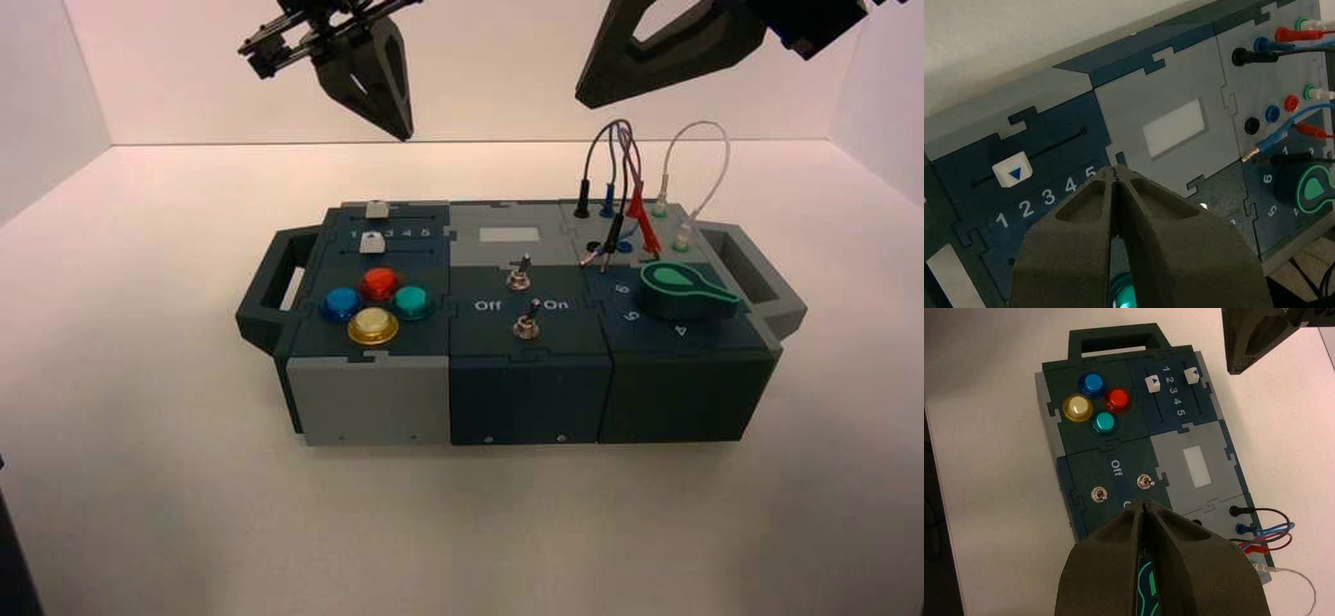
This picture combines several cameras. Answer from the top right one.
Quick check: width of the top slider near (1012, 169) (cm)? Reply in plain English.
Looks like 2 centimetres.

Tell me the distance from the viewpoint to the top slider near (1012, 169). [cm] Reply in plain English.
20 centimetres or so.

